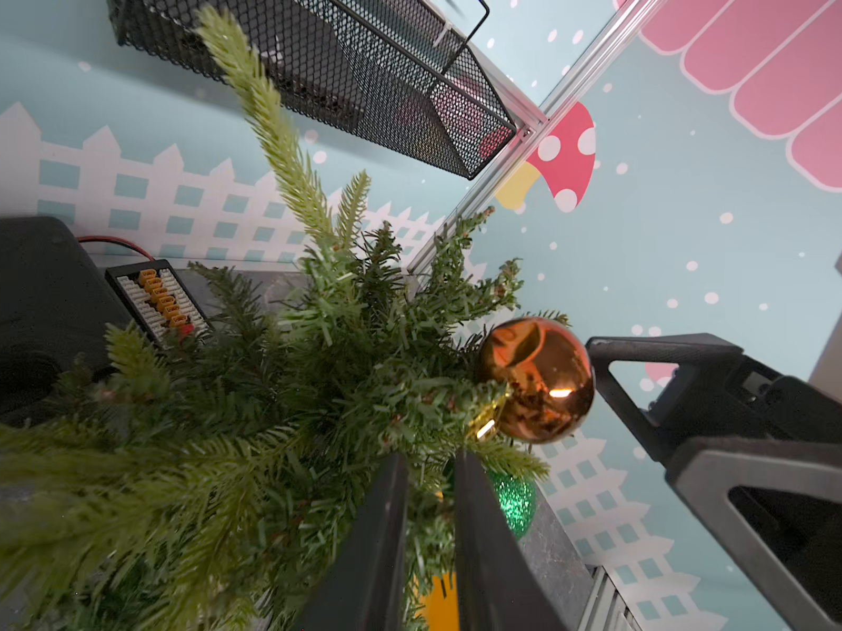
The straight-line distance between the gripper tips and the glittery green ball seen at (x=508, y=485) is 3.1 inches.
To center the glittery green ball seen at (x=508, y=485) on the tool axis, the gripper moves 1.4 inches to the right and 2.0 inches down.
